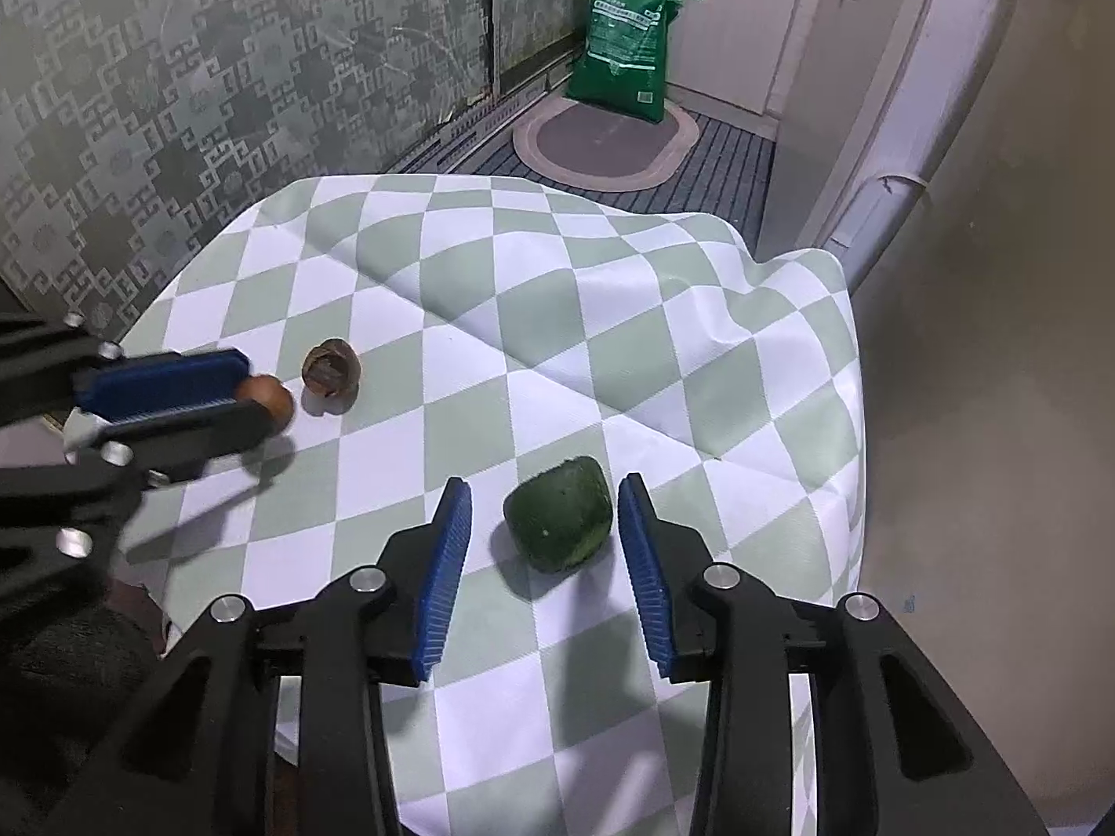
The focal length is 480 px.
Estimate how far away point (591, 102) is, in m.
1.154
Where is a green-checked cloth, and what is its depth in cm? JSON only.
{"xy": [525, 326], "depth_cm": 17.1}
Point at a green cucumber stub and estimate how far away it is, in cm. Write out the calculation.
Pixel: (560, 517)
Endpoints: (514, 541), (609, 495)
Size in pixels = √((609 − 514)² + (541 − 495)²) = 106 px
True size ≈ 2.8 cm
Distance from the camera = focal length × true size / size in pixels = 480 × 2.8 / 106 = 12.7 cm
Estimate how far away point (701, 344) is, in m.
0.159
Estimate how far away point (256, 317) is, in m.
0.173
